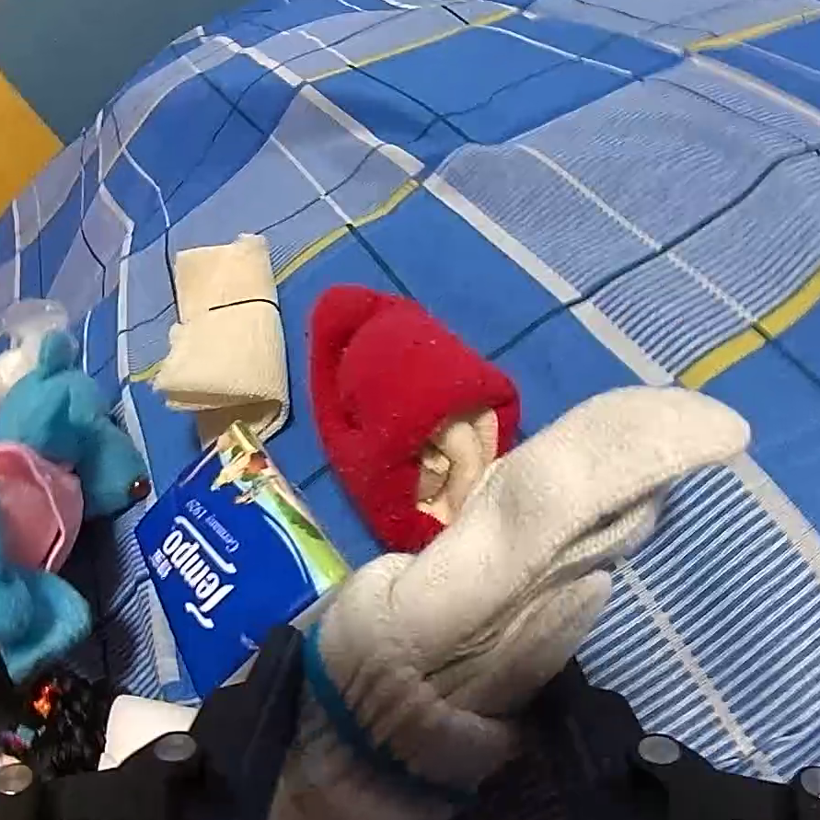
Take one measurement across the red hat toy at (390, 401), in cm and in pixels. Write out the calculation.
True size ≈ 4.8 cm
Endpoints: (333, 469), (450, 331)
Size in pixels = √((450 − 333)² + (469 − 331)²) = 181 px
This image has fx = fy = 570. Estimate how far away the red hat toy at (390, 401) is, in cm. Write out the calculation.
Depth = focal length × true size / size in pixels = 570 × 4.8 / 181 = 15.1 cm
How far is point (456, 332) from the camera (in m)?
0.186
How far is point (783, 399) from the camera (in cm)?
12.9
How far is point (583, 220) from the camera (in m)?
0.186
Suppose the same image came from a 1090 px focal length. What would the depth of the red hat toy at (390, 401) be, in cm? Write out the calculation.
Depth = focal length × true size / size in pixels = 1090 × 4.8 / 181 = 28.9 cm
